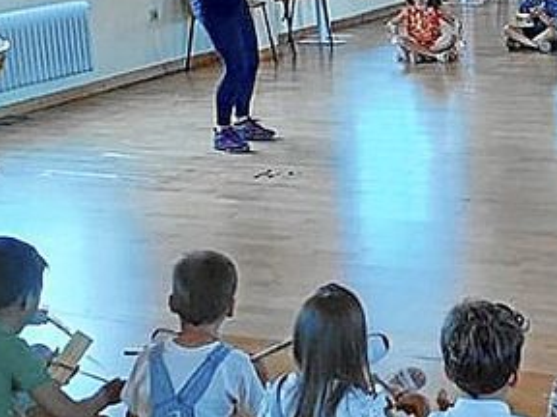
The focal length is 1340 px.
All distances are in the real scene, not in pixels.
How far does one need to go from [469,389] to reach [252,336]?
1.61 metres

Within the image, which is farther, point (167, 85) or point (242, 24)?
point (167, 85)

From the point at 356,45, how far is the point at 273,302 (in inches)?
209

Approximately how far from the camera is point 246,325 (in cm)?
404

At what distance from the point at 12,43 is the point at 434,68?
2.44m

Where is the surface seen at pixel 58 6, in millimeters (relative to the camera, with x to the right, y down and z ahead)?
(-1259, -1175, 7925)

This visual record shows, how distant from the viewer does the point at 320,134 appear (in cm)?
652

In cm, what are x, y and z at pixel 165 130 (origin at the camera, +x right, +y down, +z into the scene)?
(-57, -41, 700)

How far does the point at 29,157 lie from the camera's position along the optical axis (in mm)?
6588

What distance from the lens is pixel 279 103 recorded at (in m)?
7.39

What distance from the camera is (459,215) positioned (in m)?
4.93

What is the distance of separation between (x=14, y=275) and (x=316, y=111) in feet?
14.2

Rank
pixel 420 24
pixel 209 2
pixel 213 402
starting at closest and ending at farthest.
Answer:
1. pixel 213 402
2. pixel 209 2
3. pixel 420 24

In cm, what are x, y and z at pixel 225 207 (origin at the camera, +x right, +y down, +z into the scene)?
(-20, -1, 534)

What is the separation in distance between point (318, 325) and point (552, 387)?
1.01 metres

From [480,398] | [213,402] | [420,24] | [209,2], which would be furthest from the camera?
[420,24]

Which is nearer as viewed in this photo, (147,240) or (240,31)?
(147,240)

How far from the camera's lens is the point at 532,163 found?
5.58 meters

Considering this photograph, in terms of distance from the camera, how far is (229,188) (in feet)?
18.5

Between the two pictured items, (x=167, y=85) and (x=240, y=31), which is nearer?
(x=240, y=31)

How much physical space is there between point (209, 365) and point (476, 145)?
3.27m

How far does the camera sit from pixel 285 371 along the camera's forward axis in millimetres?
3672

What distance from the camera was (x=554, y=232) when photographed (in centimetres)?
461
